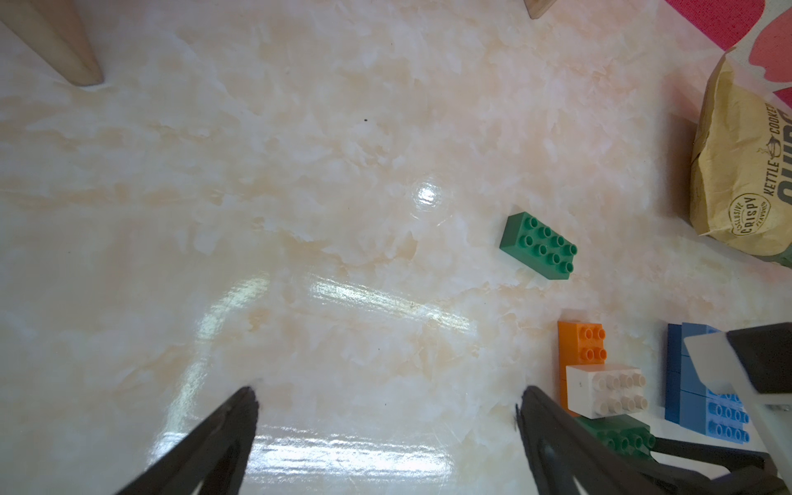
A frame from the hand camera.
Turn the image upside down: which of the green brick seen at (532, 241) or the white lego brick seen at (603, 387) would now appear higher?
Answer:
The white lego brick.
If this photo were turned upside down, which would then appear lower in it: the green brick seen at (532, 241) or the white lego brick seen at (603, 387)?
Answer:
The green brick.
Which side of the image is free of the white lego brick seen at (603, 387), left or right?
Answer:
Left.
